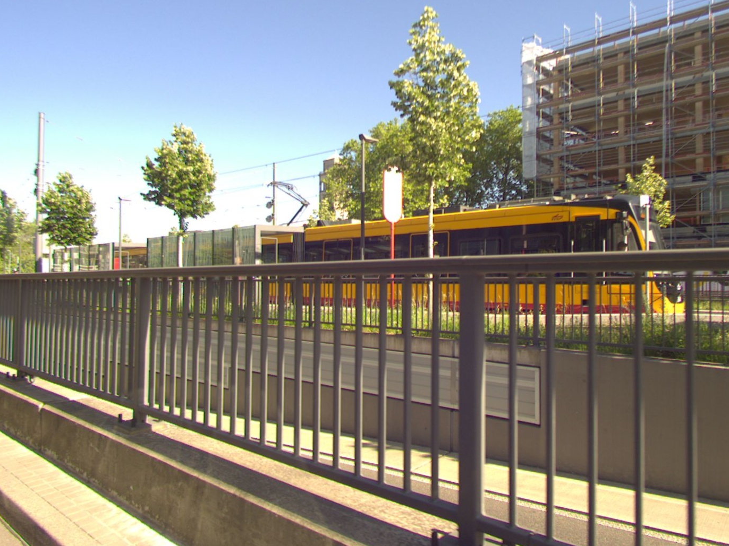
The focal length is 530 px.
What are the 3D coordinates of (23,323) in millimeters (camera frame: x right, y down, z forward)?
(-3203, 458, 5039)

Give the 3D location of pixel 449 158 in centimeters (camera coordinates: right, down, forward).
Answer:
(164, -213, 1013)

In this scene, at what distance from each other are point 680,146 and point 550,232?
35.2 metres

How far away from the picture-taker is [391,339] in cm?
924

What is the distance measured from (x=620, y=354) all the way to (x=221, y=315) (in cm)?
960

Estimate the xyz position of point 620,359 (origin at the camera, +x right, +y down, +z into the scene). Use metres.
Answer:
(3.25, 1.07, 6.67)

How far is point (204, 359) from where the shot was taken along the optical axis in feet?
43.3

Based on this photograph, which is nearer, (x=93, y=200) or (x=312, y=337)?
(x=312, y=337)

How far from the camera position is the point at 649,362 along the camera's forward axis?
21.2 ft

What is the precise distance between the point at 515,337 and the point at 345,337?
11.2 feet

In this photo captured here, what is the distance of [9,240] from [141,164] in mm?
18517

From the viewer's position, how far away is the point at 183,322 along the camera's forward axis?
551 inches

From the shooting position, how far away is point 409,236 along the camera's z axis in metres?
16.9

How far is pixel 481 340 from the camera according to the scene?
855 cm

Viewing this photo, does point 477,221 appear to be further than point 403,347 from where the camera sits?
Yes

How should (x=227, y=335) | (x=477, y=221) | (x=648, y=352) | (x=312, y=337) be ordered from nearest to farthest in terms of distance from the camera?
(x=648, y=352), (x=312, y=337), (x=227, y=335), (x=477, y=221)

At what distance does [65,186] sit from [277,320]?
1759cm

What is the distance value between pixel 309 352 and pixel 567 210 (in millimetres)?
7676

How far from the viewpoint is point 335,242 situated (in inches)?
762

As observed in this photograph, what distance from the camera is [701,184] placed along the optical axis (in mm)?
36571

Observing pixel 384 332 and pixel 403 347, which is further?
pixel 384 332

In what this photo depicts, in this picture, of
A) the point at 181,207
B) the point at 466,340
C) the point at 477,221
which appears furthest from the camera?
the point at 181,207

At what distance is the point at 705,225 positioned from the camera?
37765mm
